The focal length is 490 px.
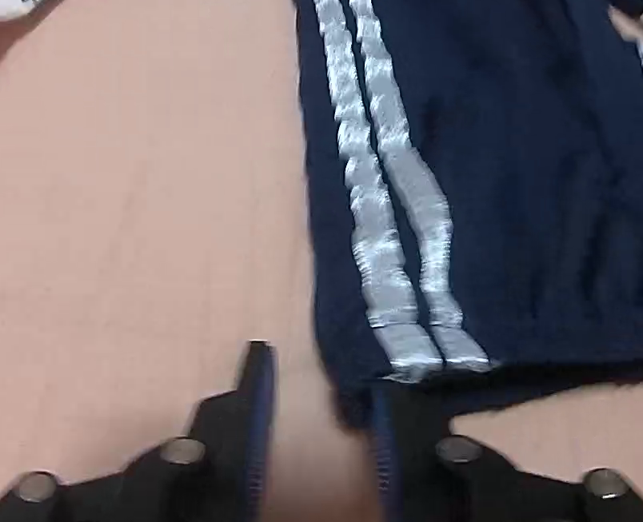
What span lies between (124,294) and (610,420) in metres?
0.18

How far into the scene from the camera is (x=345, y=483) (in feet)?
0.42

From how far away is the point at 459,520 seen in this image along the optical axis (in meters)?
0.07

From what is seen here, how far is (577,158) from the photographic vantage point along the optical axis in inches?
7.71

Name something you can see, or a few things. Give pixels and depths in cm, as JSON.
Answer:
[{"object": "pink bed", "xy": [5, 259], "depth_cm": 12.5}, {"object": "navy shorts", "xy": [518, 178], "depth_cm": 17.9}]

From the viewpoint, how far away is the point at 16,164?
13.7 cm

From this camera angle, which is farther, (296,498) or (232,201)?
(232,201)

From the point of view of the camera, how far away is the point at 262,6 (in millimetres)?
199

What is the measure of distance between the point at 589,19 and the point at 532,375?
0.21m

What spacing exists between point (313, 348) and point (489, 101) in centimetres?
12.8

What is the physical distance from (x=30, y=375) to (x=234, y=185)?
0.285 ft

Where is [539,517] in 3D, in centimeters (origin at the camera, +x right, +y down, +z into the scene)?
(3.6, 4.3, 6.8)

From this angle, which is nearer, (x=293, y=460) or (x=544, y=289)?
(x=293, y=460)

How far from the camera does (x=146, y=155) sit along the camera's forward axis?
15.3 centimetres

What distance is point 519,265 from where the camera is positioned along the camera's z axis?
0.530ft

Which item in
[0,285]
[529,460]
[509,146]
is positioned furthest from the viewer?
[509,146]

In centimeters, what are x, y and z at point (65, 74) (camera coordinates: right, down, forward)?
(-9.5, -6.8, 15.6)

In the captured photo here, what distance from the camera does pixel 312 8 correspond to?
0.618ft
